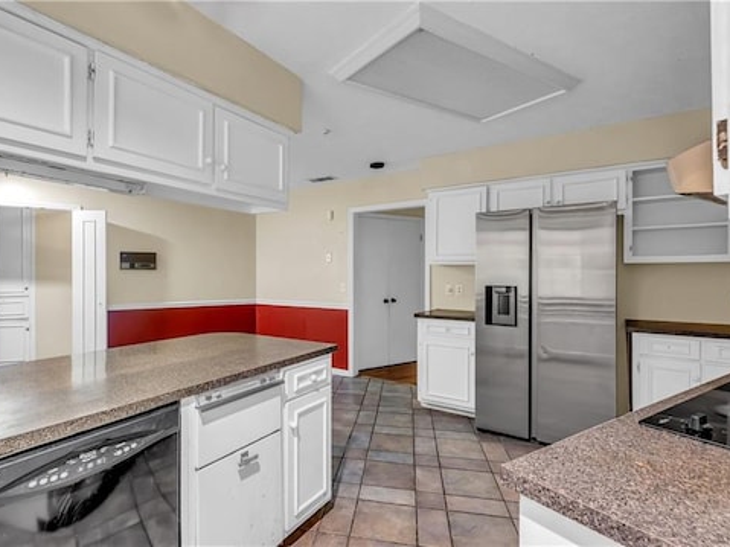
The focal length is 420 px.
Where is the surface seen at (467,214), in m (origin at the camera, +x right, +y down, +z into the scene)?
(0.92, -0.55, 4.01)

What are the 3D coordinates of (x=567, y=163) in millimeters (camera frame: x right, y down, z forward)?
(1658, -912, 3689)

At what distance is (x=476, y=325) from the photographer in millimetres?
3574

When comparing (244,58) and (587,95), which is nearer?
(244,58)

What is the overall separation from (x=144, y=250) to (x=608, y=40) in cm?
453

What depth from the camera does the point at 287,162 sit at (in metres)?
2.45

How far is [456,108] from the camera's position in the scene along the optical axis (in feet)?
9.44

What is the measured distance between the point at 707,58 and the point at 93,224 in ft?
15.8

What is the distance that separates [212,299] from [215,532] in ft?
13.5

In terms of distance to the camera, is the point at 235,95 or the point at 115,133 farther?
the point at 235,95

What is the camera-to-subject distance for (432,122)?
332 cm

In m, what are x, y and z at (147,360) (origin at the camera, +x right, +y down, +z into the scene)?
(-1.00, 0.40, 1.83)

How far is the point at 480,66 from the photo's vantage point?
2.30m

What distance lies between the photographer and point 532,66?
7.85ft

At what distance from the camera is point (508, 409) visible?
135 inches

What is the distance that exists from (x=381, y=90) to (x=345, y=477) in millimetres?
2380

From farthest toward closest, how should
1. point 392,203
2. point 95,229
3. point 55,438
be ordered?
1. point 392,203
2. point 95,229
3. point 55,438

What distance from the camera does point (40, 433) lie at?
3.22ft

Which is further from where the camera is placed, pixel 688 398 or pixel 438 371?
pixel 438 371

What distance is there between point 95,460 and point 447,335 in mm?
3156

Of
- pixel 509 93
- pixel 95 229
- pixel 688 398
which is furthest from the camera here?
pixel 95 229

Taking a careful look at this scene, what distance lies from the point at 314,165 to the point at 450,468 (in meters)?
3.10

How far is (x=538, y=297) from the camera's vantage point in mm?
3309
